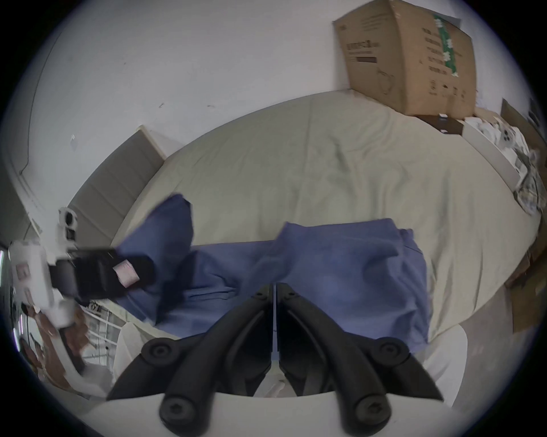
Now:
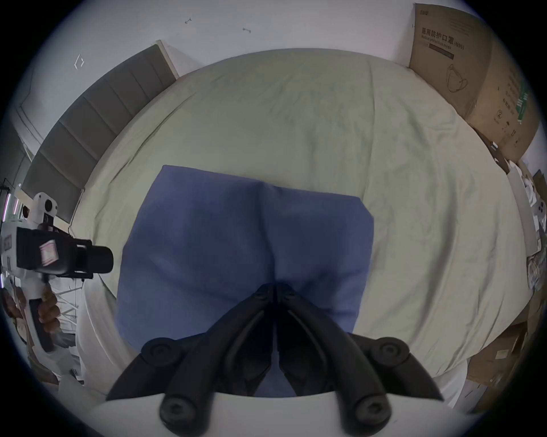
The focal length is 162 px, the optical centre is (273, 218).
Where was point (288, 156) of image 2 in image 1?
[246, 219]
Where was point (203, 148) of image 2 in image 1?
[196, 223]
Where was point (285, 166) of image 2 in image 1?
[244, 226]
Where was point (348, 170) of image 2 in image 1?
[282, 217]
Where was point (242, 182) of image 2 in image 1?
[220, 242]
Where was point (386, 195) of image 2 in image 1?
[308, 225]
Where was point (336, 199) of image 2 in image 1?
[273, 238]
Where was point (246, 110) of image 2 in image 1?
[219, 189]
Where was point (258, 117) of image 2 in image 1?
[227, 194]
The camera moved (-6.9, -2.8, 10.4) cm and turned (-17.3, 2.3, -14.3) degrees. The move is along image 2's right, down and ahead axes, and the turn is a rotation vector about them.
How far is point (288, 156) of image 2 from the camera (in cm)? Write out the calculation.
Same point in image 1: (246, 219)
Lens distortion: small
With the camera's turn undone = (246, 219) rotated by (17.3, -2.3, 14.3) degrees = (245, 161)
Shift in x = 245 - 288 = -43 px
Pixels from centre = 245 - 273 = -28 px
Depth = (focal length * move right - pixels from centre * move ahead) / shift = (162 * (-6.9) - (-28) * 10.4) / (-43) = (-1117.8 - (-291.2)) / (-43) = -826.6 / (-43) = 19.2 cm
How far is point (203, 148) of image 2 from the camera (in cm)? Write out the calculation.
Same point in image 1: (196, 223)
Lens distortion: too large to triangulate
Depth: about 22.4 cm
